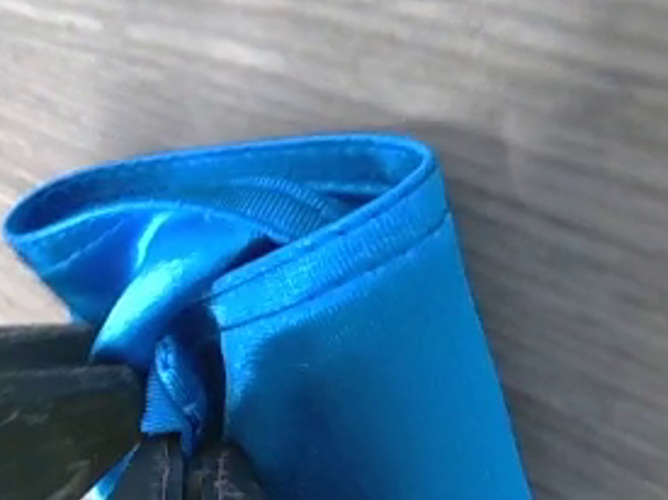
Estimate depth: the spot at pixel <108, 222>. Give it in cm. I'd say 13.3 cm.
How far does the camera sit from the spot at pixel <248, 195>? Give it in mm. Estimated at 128 mm.
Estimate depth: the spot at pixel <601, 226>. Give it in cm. The spot at pixel <601, 226> sits about 11.0 cm away.
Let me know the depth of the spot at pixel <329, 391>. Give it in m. Depth: 0.114 m.
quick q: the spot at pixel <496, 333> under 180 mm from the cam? Yes
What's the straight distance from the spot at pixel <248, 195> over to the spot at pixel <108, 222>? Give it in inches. 0.8 in or so.
